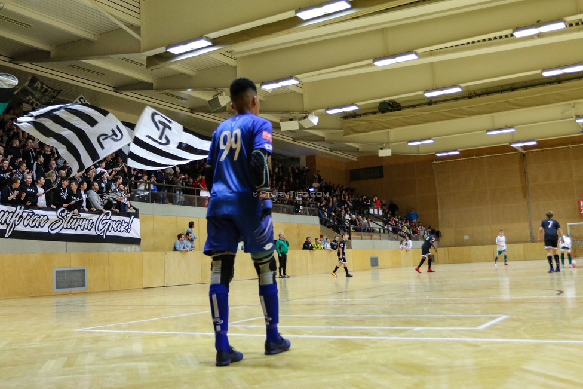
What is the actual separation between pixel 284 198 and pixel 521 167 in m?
20.0

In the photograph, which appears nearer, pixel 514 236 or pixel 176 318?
pixel 176 318

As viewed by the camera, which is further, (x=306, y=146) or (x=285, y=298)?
(x=306, y=146)

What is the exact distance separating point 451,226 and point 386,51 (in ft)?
87.9

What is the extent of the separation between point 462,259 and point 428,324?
1399 inches

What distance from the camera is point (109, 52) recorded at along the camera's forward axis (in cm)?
1595

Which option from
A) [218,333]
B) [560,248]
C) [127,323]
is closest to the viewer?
[218,333]

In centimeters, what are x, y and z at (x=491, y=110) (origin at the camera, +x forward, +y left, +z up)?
(2353, -928, 391)

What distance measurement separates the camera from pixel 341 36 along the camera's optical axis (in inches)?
645

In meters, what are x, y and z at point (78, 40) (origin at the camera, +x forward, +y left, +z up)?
(16.88, 7.09, 5.13)

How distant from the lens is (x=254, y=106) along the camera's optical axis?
4.09 metres

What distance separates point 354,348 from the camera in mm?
3535

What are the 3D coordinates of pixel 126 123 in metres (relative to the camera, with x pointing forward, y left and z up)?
(23.39, 7.60, 3.25)

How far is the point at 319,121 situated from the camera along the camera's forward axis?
2636 centimetres

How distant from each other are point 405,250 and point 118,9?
2728 cm

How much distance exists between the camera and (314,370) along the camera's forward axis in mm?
2902

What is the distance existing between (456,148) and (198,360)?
31.3 metres

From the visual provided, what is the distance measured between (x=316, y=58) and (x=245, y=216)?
45.7 ft

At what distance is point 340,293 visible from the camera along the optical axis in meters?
10.1

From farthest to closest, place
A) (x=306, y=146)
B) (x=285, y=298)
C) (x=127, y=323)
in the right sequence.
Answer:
(x=306, y=146)
(x=285, y=298)
(x=127, y=323)

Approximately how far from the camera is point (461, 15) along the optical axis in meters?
14.9

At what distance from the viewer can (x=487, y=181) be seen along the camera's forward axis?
127 ft
